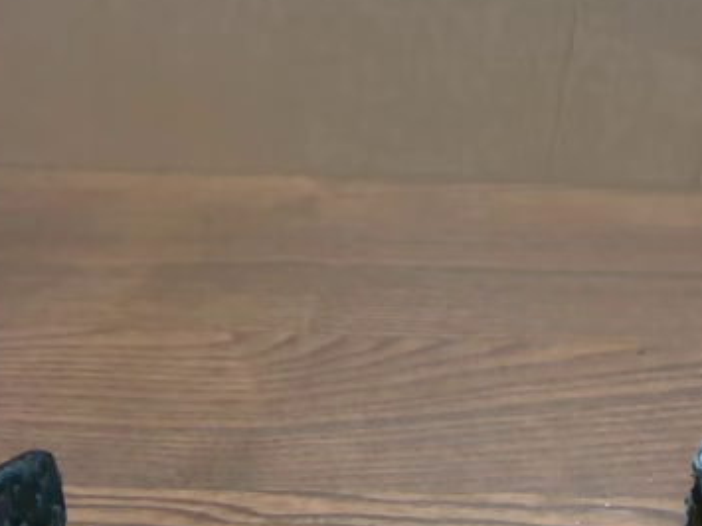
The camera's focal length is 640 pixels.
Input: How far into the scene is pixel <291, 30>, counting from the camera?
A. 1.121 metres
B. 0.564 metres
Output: B
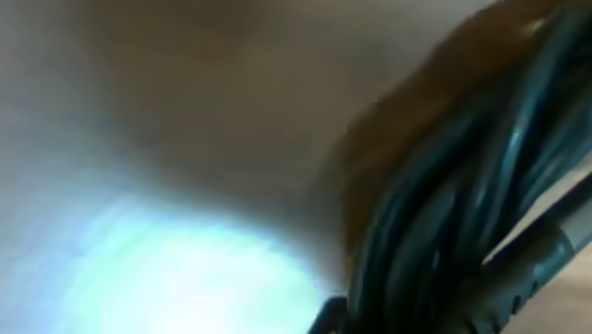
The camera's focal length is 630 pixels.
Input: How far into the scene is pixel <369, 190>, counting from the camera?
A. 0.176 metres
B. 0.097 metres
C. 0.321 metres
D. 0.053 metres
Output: B
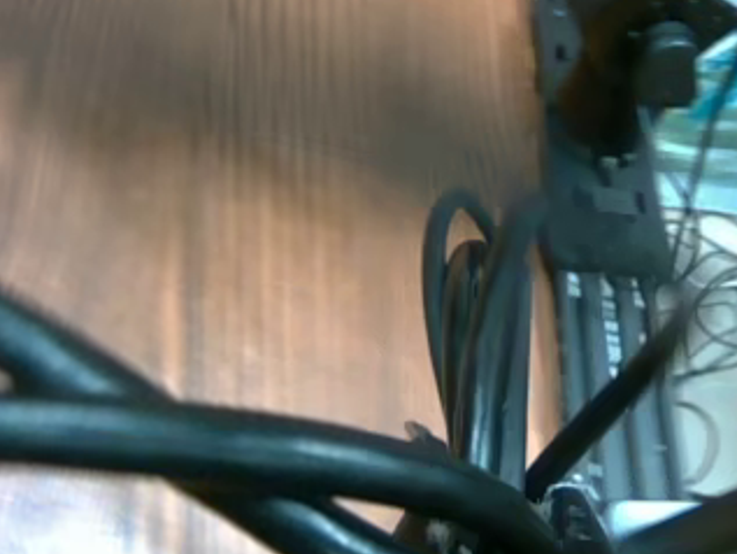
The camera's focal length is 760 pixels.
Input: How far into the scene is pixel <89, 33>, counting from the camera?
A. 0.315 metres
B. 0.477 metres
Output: B
